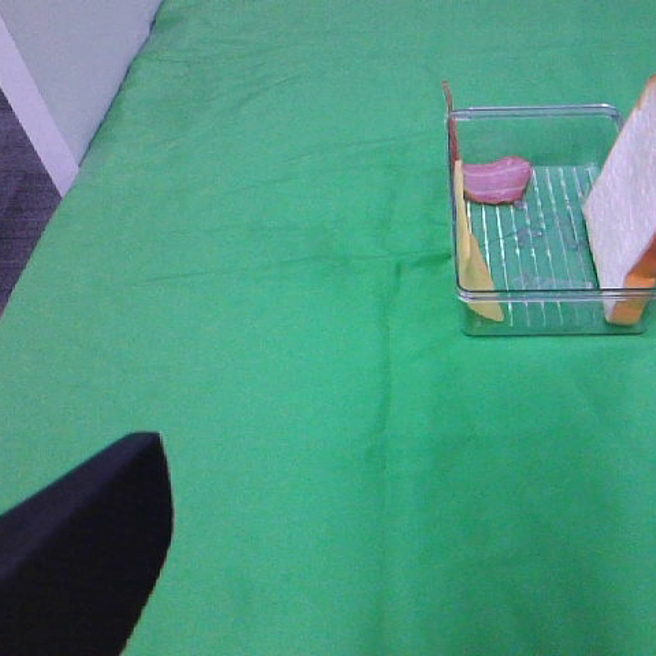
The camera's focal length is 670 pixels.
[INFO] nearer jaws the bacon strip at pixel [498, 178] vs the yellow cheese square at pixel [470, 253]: The yellow cheese square.
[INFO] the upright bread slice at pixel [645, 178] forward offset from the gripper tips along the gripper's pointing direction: 11.8 inches.
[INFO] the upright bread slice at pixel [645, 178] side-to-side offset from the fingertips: Right 5.5 inches.
